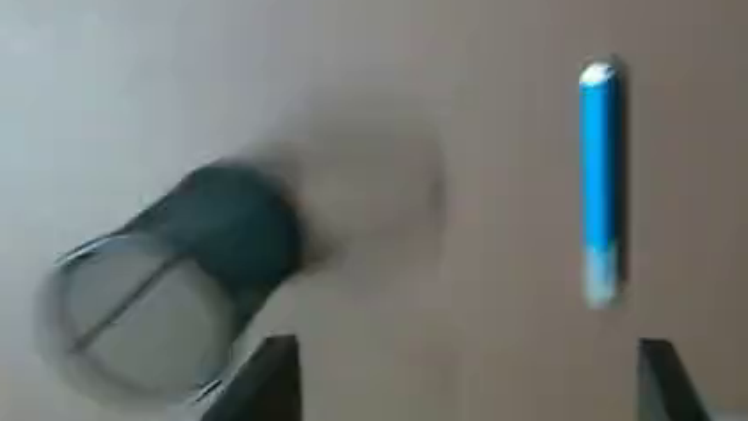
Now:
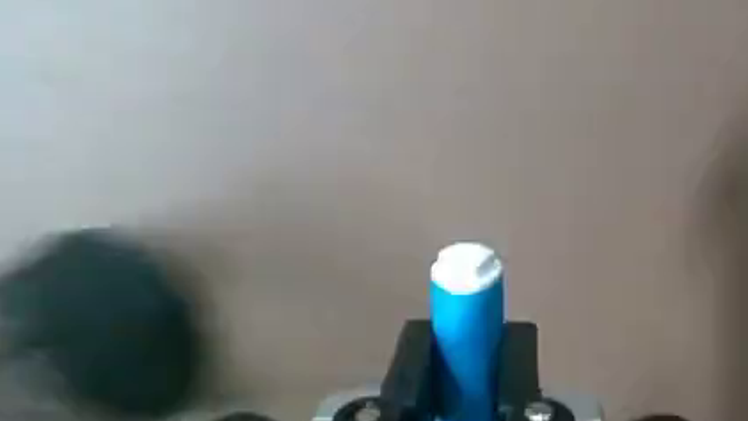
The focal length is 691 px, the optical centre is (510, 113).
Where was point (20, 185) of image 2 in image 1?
[126, 156]
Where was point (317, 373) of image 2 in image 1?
[355, 229]
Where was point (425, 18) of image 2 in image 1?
out of view
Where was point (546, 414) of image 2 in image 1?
on the gripper
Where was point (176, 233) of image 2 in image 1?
[240, 158]
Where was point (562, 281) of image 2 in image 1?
[493, 116]
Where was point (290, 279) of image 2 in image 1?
[322, 167]
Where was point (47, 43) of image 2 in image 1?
[126, 52]
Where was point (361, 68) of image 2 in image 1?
[334, 12]
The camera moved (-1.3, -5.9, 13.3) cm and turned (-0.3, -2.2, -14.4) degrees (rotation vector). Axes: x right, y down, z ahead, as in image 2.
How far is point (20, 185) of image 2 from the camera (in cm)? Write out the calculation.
Match in image 1: (126, 156)
Lens distortion: small
Without the rotation = (126, 156) rotated by (0.3, 2.2, 14.4) degrees = (162, 60)
Disparity in x = 162 - 20 = 142 px
Pixels from centre = 162 - 510 = -348 px
Depth = (focal length × move right - pixels from centre × move ahead) / disparity = (691 × (-1.3) - (-348) × 13.3) / 142 = (-898.3 - (-4628.4)) / 142 = 3730.1 / 142 = 26.3 cm
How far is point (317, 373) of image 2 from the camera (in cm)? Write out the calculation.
Match in image 1: (355, 229)
Lens distortion: small
Without the rotation = (355, 229) rotated by (0.3, 2.2, 14.4) degrees = (359, 186)
Disparity in y = 186 - 373 = -187 px
Pixels from centre = 186 - 113 = 73 px
Depth = (focal length × move down - pixels from centre × move ahead) / disparity = (691 × (-5.9) - 73 × 13.3) / (-187) = (-4076.9 - 970.9) / (-187) = -5047.8 / (-187) = 27.0 cm
